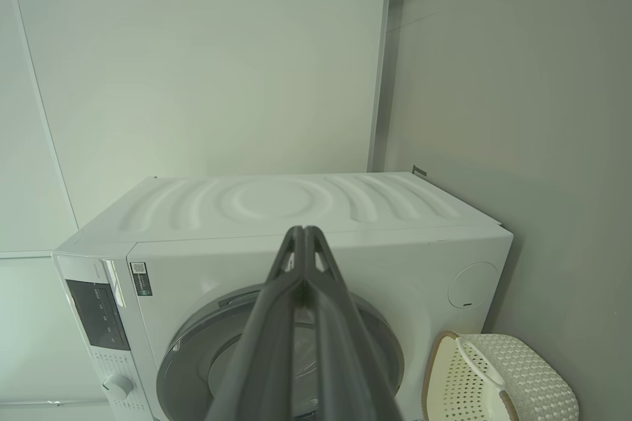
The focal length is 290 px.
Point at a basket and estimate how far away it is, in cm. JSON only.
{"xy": [491, 383], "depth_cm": 45.3}
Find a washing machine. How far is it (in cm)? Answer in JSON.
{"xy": [164, 264], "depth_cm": 46.7}
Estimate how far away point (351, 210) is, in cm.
66.1
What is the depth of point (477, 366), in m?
0.48
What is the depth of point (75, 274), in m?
0.45
